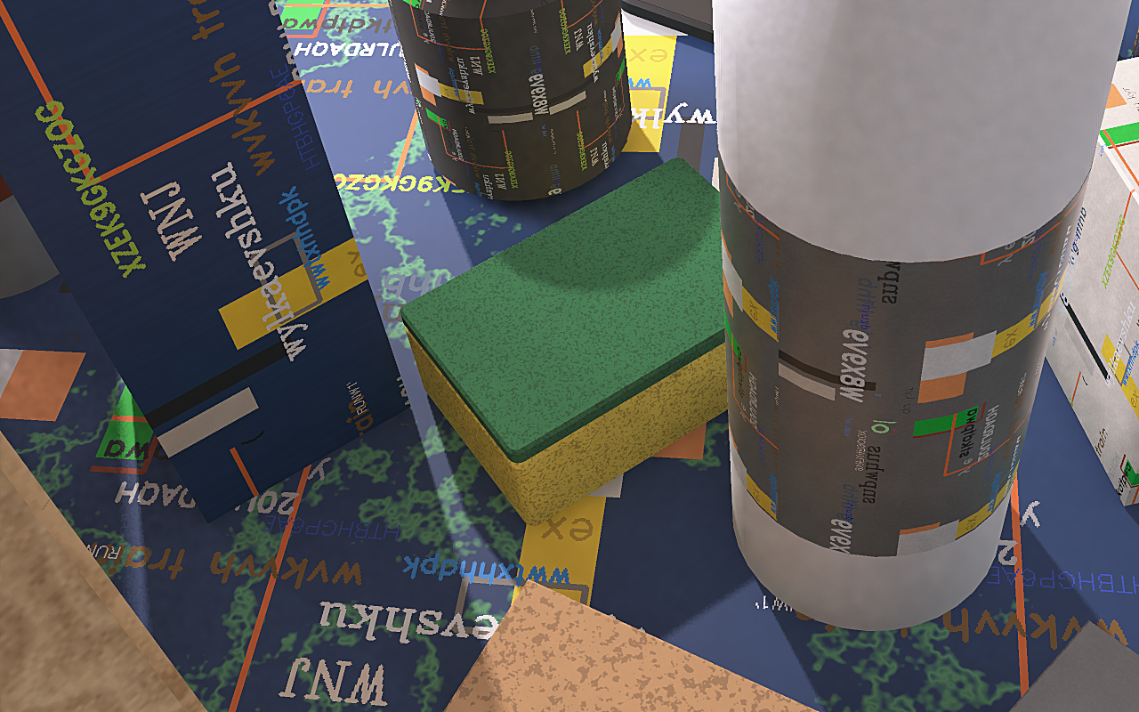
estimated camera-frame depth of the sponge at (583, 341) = 40.6 cm.
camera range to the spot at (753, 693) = 33.9 cm.
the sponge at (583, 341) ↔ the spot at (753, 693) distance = 11.6 cm.
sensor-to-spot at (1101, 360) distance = 39.1 cm.
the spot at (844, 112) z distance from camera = 24.3 cm.
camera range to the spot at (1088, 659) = 31.4 cm.
